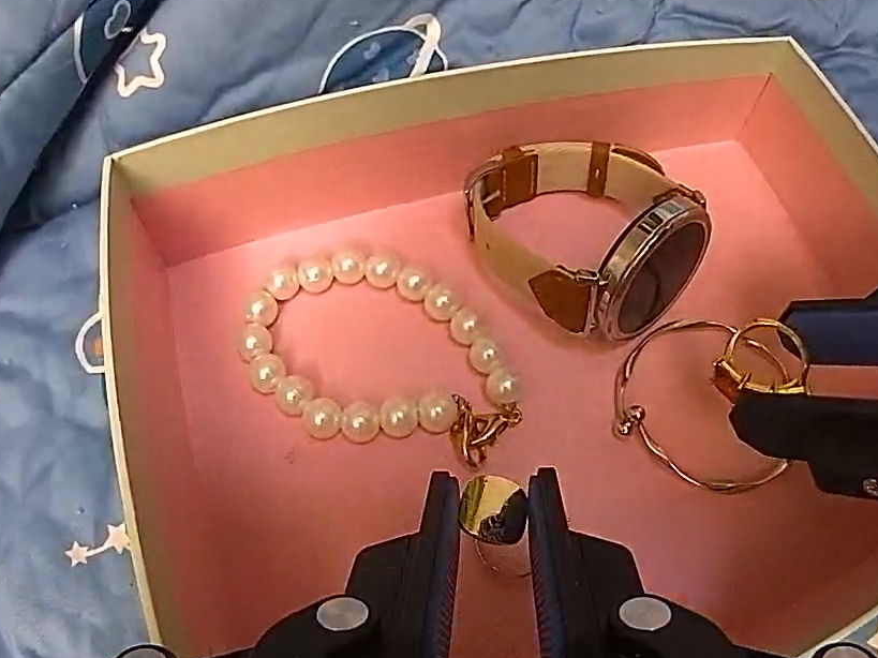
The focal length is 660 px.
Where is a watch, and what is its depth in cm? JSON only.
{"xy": [614, 301], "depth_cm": 15.2}
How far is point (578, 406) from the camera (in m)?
0.166
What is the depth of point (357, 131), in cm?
15.6
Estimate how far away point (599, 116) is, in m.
0.185
